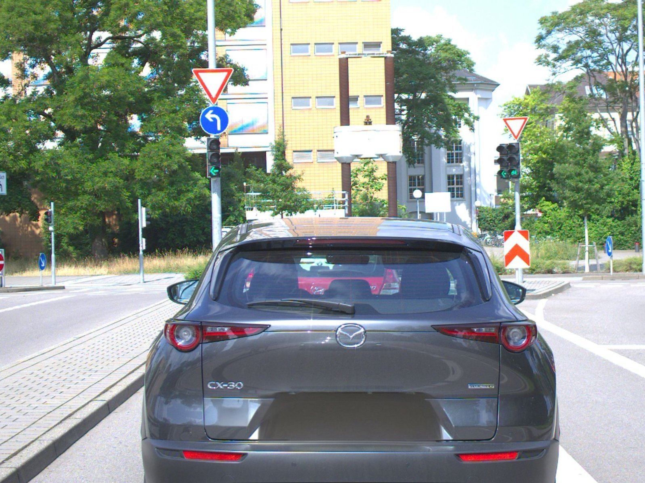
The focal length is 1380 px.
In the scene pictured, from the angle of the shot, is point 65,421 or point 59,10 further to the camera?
point 59,10

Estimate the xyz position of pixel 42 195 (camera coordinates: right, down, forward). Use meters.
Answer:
(-13.23, -2.16, 65.46)

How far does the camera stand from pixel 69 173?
2601 inches

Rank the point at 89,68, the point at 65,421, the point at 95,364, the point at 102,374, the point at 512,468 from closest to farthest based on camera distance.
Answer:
the point at 512,468 → the point at 65,421 → the point at 102,374 → the point at 95,364 → the point at 89,68

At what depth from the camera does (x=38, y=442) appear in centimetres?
883

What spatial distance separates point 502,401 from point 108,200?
61221 millimetres

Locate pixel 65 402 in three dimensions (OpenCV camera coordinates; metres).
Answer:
(-2.00, 1.25, 10.77)

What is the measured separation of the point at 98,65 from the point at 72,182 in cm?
597

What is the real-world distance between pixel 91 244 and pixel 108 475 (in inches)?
2772

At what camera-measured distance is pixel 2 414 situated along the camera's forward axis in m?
10.1

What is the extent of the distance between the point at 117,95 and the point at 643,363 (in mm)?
52889

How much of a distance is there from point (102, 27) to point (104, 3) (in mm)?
6956

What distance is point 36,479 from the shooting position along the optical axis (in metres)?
8.00

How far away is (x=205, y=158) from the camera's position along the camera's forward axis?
77.8 meters

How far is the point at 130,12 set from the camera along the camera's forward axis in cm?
6604

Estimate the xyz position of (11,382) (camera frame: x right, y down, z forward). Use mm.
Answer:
(-2740, 1236, 12200)

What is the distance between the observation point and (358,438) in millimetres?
5538

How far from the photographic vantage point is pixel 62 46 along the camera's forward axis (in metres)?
65.4

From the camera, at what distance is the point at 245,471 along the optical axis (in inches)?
211

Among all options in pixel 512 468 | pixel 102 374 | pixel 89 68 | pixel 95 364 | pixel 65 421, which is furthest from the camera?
pixel 89 68

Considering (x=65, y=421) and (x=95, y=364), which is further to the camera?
(x=95, y=364)

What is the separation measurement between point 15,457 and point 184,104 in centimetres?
6075

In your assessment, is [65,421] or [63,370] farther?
[63,370]
